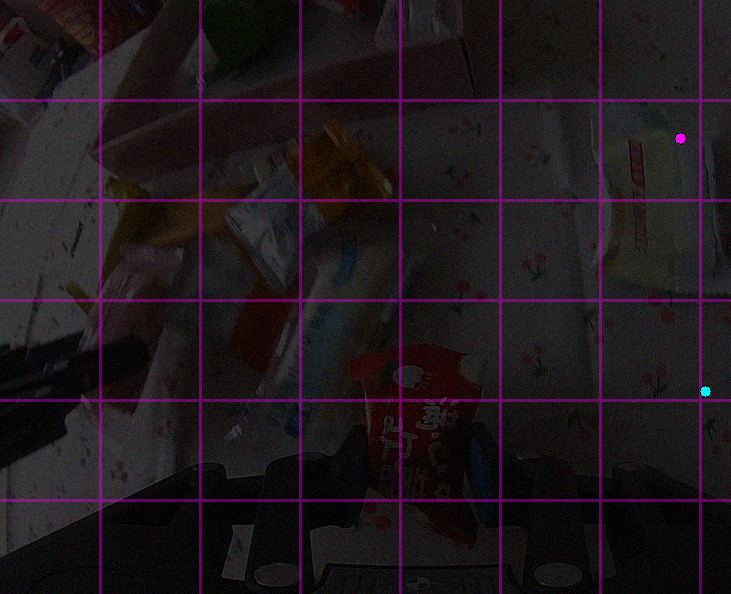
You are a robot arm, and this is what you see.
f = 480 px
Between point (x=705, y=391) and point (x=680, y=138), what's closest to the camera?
Point (x=705, y=391)
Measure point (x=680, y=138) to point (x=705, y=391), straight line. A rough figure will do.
108 mm
